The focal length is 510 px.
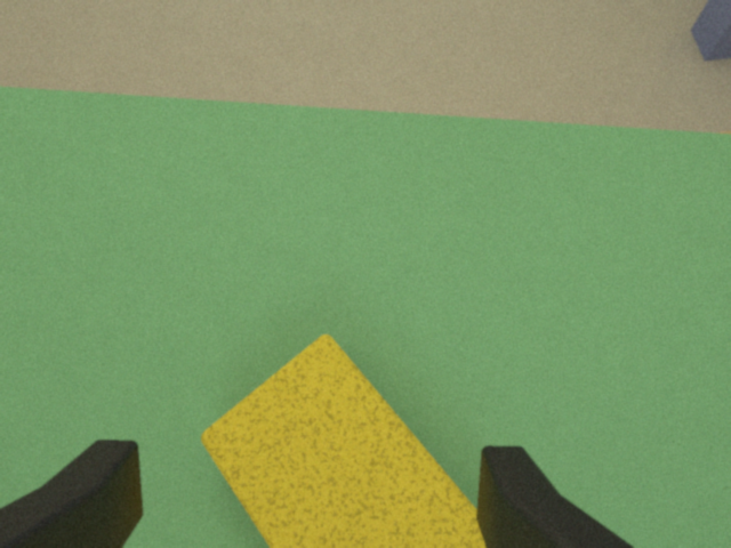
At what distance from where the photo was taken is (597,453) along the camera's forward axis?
226mm

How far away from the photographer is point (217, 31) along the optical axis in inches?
61.83

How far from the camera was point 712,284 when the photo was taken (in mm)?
251

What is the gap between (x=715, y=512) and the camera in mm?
213

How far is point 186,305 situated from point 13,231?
126 millimetres

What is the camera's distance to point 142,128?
326mm

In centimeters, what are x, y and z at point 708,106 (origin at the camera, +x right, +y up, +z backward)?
(88.0, 42.9, -129.5)

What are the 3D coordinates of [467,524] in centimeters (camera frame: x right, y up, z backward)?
(4.0, -9.7, -19.6)

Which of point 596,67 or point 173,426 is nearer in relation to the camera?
point 173,426

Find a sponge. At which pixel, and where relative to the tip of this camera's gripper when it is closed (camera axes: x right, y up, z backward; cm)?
(335, 464), offset (0.0, -3.1, -9.5)

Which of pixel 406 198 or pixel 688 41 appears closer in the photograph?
pixel 406 198

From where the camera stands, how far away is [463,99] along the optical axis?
1.377 meters

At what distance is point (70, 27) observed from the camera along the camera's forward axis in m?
1.640

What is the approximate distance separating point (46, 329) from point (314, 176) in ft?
0.558

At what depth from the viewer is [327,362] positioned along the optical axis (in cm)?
22.7

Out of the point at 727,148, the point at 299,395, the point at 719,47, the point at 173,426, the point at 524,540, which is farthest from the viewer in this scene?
the point at 719,47

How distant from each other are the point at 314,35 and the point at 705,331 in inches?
59.70

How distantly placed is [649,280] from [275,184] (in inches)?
8.22
